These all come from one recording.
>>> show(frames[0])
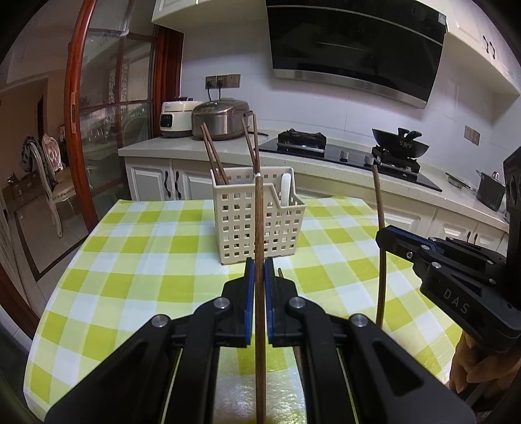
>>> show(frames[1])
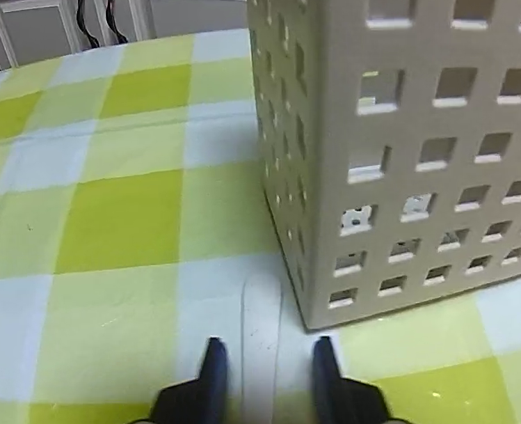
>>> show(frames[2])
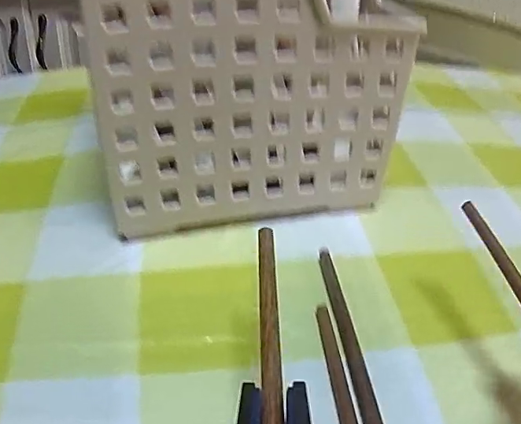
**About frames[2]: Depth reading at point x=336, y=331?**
7.8 inches

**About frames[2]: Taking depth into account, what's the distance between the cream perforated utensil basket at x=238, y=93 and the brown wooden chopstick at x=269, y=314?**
3.8 inches

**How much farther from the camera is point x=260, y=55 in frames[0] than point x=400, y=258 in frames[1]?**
33.1 inches

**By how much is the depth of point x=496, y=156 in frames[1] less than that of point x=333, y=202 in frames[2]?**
6.2 inches

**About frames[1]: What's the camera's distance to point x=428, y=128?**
3.3 inches

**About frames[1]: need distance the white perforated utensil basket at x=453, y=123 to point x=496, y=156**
0.8 inches

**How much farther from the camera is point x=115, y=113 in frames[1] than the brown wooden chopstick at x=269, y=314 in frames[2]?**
3.8 inches

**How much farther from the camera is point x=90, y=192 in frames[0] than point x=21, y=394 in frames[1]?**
27.8 inches

